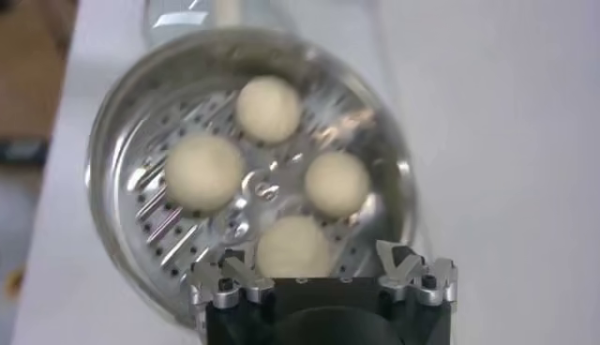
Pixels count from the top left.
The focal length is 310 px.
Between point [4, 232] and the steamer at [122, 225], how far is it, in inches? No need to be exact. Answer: 30 inches
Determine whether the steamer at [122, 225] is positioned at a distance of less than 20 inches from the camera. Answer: Yes
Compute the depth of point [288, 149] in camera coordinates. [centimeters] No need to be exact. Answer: 36 centimeters
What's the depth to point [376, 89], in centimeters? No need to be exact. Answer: 67 centimeters
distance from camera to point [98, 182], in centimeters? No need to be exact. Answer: 23 centimeters
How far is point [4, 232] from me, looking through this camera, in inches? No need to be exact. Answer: 30 inches
